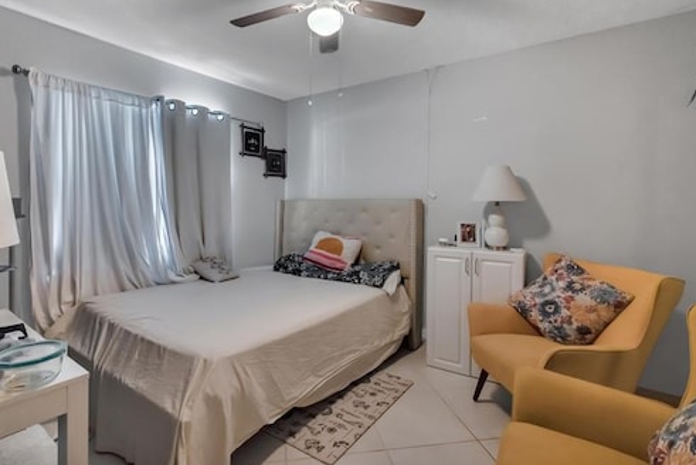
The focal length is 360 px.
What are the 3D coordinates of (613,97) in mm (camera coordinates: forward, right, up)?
(2452, 1781, 926)

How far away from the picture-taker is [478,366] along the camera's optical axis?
2456 millimetres

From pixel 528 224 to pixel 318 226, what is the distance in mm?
1892

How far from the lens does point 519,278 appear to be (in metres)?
2.53

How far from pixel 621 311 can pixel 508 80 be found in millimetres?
1791

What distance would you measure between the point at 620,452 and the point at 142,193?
3.04 meters

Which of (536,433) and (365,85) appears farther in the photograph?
(365,85)

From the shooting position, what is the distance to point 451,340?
278 centimetres

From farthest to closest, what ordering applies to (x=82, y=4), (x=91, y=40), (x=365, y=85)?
(x=365, y=85) → (x=91, y=40) → (x=82, y=4)

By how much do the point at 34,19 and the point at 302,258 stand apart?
2627 mm

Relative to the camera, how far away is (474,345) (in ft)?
7.51

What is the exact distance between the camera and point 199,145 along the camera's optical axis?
3.04 m

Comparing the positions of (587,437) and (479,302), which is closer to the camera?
(587,437)

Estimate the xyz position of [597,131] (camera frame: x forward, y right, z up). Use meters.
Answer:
(2.51, 1.71, 0.71)

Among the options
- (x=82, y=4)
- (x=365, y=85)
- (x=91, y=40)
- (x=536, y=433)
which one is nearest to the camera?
(x=536, y=433)

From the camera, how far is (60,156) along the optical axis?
88.7 inches

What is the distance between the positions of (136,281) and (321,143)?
219 cm

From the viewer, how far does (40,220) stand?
2177 millimetres

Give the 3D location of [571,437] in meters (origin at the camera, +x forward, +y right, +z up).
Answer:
(1.34, 0.77, -0.70)

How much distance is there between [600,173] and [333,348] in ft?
7.04

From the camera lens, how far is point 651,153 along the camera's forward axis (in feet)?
7.80

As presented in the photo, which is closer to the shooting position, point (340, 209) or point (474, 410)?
point (474, 410)

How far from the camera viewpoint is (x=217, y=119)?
320 centimetres
